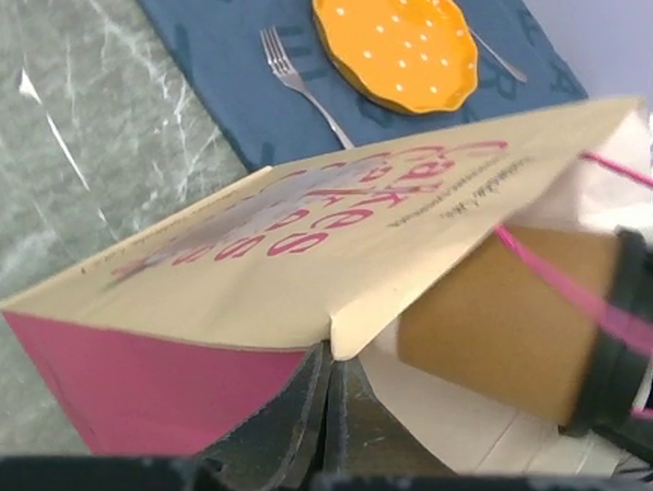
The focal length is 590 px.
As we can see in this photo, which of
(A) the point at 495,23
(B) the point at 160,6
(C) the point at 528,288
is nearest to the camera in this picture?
(C) the point at 528,288

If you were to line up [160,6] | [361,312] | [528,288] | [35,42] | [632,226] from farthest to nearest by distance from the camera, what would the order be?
[160,6]
[35,42]
[632,226]
[528,288]
[361,312]

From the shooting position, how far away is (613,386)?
0.682 ft

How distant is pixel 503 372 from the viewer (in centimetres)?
22.6

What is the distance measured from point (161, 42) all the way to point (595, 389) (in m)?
0.432

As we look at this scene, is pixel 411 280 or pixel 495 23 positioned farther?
pixel 495 23

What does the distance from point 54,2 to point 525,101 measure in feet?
1.631

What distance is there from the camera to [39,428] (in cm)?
36.0

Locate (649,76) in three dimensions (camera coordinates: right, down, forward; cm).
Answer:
(39.5, -20.7, 71.1)

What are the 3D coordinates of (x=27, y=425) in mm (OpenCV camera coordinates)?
(-181, 109, 357)

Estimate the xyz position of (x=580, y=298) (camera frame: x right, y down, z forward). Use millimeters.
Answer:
(93, 20, 210)

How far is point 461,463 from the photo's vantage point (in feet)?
0.891

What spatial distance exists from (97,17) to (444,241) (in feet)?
1.372

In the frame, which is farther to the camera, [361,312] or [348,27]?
[348,27]

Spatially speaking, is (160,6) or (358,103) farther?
(358,103)

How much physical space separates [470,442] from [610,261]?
11.3 centimetres

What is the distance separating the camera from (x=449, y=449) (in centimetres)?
27.6

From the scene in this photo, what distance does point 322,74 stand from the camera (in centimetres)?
56.1

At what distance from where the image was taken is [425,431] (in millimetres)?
283

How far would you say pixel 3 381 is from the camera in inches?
14.20

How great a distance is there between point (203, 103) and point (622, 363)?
0.389 meters

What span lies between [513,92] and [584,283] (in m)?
0.532

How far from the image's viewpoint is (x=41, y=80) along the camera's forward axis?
0.444 metres
